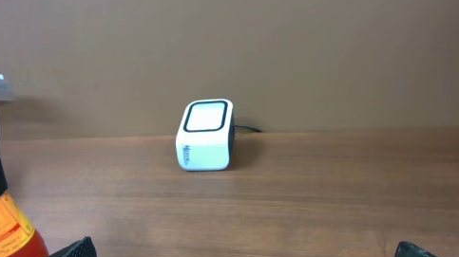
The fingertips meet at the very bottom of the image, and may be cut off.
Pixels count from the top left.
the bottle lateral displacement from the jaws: 9.5 inches to the left
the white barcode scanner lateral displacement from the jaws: 2.6 inches to the left
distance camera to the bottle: 11.9 inches
